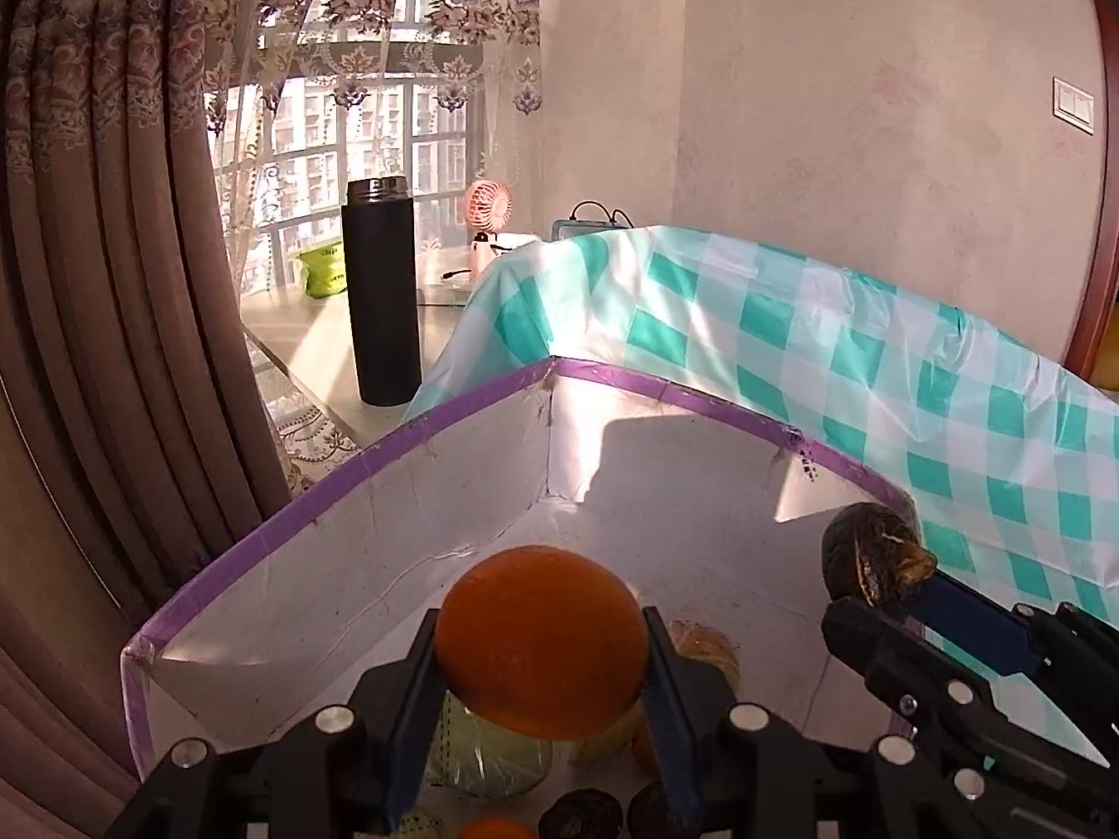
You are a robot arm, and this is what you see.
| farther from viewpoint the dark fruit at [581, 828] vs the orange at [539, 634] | dark fruit |
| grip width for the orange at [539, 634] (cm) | 4 |
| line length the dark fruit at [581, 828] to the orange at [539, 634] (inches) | 6 |
